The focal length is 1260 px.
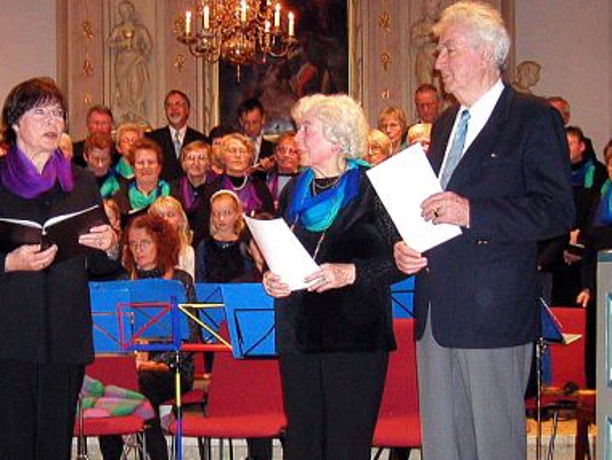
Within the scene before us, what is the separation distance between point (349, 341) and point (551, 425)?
3408 mm

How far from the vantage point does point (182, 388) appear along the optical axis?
252 inches

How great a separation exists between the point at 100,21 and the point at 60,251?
30.0 ft

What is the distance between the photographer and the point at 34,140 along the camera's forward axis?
466 centimetres

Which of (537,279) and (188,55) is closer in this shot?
(537,279)

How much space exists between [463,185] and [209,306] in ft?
4.00

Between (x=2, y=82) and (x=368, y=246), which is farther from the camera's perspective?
(x=2, y=82)

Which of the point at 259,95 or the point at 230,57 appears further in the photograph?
the point at 259,95

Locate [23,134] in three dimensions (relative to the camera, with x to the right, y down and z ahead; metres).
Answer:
(-1.06, -0.36, 4.69)

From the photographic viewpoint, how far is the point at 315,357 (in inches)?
187

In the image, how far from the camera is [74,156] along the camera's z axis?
1022cm

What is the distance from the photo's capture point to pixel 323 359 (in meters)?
4.74

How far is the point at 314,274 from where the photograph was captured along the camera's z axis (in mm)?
4576

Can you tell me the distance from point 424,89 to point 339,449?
6.41 metres

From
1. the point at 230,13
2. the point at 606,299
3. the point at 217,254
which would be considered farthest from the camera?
the point at 230,13

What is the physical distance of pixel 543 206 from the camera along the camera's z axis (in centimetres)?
428

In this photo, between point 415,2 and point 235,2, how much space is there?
9.87ft

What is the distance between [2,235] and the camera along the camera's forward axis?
178 inches

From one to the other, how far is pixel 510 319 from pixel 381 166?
685 millimetres

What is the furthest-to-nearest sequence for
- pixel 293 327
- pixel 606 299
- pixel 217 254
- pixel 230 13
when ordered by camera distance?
pixel 230 13, pixel 217 254, pixel 293 327, pixel 606 299

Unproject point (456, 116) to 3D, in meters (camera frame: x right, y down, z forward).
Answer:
(0.54, -0.40, 4.57)

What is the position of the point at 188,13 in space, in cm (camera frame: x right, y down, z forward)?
(-100, -184, 1079)

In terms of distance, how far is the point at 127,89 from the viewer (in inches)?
521
